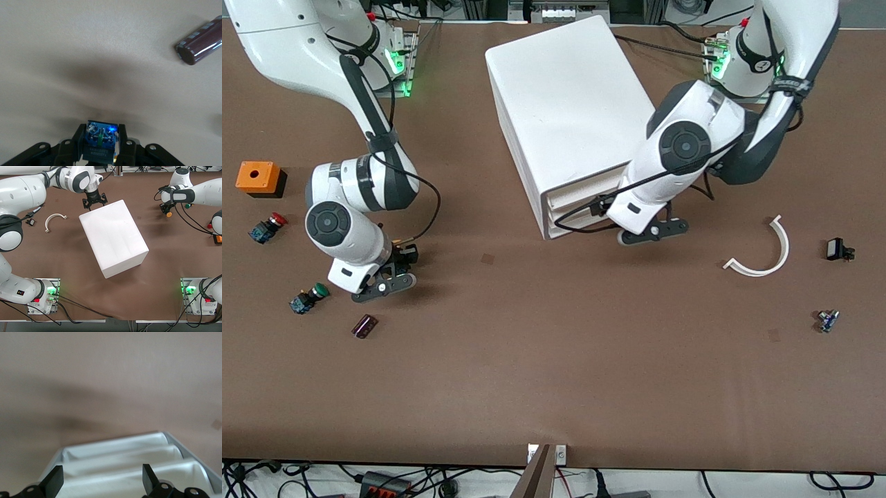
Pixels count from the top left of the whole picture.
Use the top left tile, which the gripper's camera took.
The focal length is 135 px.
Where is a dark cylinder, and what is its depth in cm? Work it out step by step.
Pixel: (201, 46)
Endpoints: (196, 30), (211, 52)
Size in the image = √((211 - 196)² + (52 - 30)²) = 27 px
Real size ≈ 2.9 cm
Depth = focal length × real size / size in the image = 135 × 2.9 / 27 = 14.5 cm
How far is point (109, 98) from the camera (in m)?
0.175
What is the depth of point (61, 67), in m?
0.166
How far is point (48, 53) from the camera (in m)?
0.162
